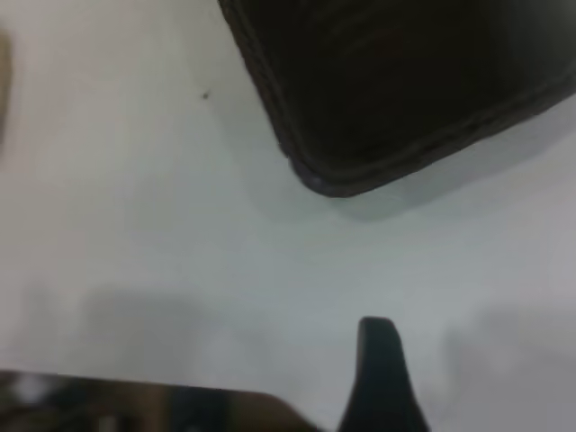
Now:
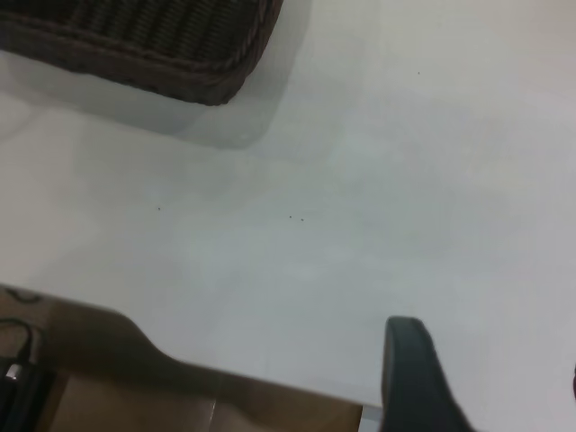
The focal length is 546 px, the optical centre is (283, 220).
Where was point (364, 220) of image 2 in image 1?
[493, 251]
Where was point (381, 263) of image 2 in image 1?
[522, 298]
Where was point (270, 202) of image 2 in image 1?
[380, 249]
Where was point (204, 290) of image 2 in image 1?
[333, 359]
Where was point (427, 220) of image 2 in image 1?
[570, 237]
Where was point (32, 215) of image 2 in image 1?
[153, 308]
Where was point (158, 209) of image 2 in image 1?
[268, 279]
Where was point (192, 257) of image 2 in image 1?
[313, 326]
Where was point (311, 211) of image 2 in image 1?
[429, 251]
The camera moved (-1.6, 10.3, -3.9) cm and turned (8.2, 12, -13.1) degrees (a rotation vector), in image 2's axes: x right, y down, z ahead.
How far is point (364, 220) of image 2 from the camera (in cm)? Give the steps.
In image 1: (493, 251)
Lens distortion: small
Corrected for the turn = (493, 251) rotated by (-8.2, -12, 13.1) degrees = (353, 359)
Disparity in y = 359 - 220 = 139 px
Pixels from centre = 359 - 220 = 139 px
Depth = (focal length * move down - pixels from centre * move ahead) / disparity = (546 * 10.3 - 139 * (-3.9)) / 139 = (5623.8 - (-542.1)) / 139 = 6165.9 / 139 = 44.4 cm
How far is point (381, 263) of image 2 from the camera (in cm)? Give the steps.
In image 1: (522, 298)
Lens distortion: small
Corrected for the turn = (522, 298) rotated by (-8.2, -12, 13.1) degrees = (371, 411)
Disparity in y = 411 - 263 = 148 px
Pixels from centre = 411 - 220 = 191 px
Depth = (focal length * move down - pixels from centre * move ahead) / disparity = (546 * 10.3 - 191 * (-3.9)) / 148 = (5623.8 - (-744.9)) / 148 = 6368.7 / 148 = 43.0 cm
